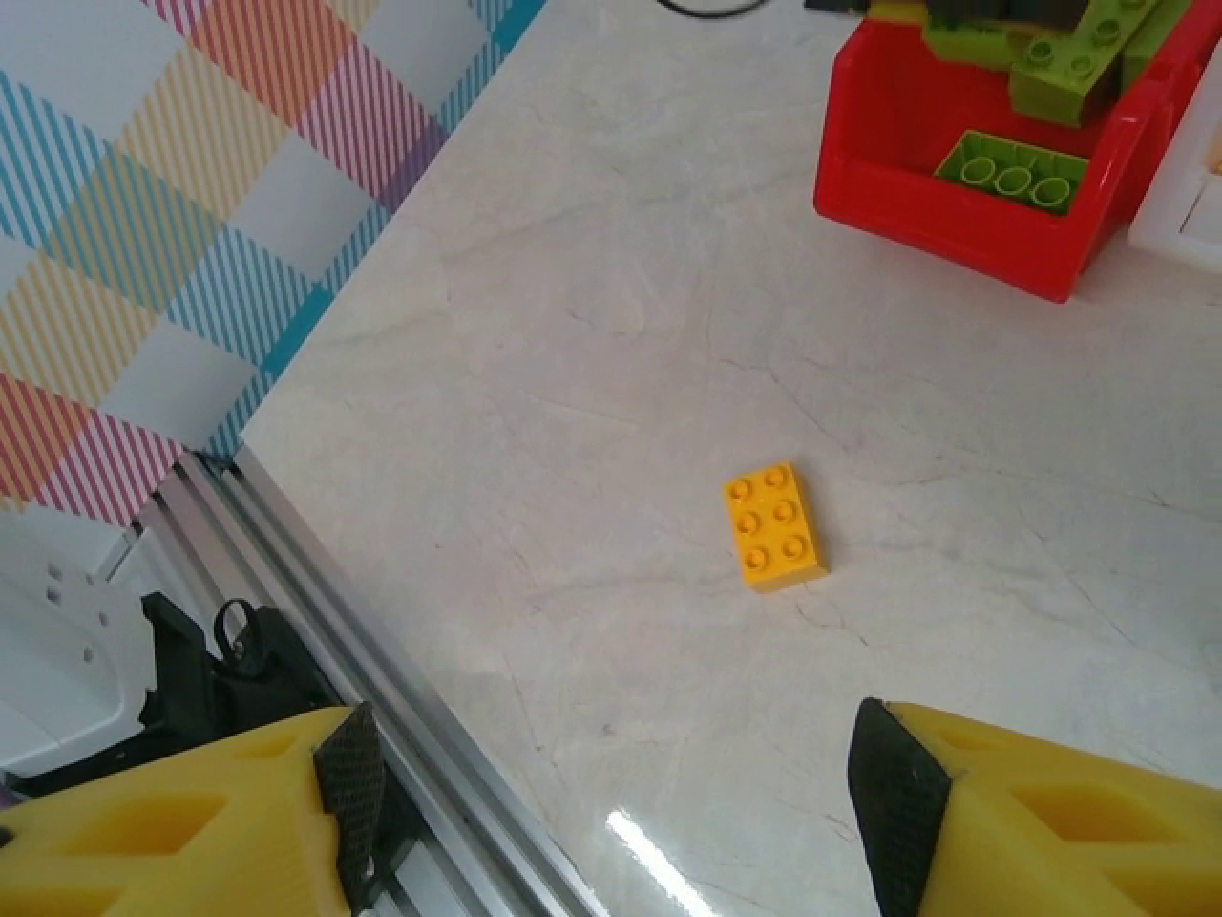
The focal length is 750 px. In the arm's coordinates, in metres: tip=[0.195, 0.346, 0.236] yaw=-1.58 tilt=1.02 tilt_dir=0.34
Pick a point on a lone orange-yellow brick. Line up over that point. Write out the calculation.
Lone orange-yellow brick: pixel (774, 526)
Going straight down, the gripper lands at: (917, 803)
Offset right in the picture: about -0.033 m
Offset up in the picture: about 0.107 m
Picture right, in the arm's axes = (cos(yaw), sin(yaw)) = (cos(-1.58), sin(-1.58)) = (-0.009, -1.000)
Picture up, in the arm's axes = (-sin(yaw), cos(yaw)) = (1.000, -0.009)
Move = offset right * picture right + offset up * picture up = -0.033 * (-0.009, -1.000) + 0.107 * (1.000, -0.009) = (0.107, 0.032) m
Goal = tip + move = (0.195, 0.346) + (0.107, 0.032) = (0.302, 0.378) m
Length of the move = sqrt(0.107^2 + 0.032^2) = 0.112 m
Lined up to begin with (within 0.02 m)? 0.112 >= 0.02, so no
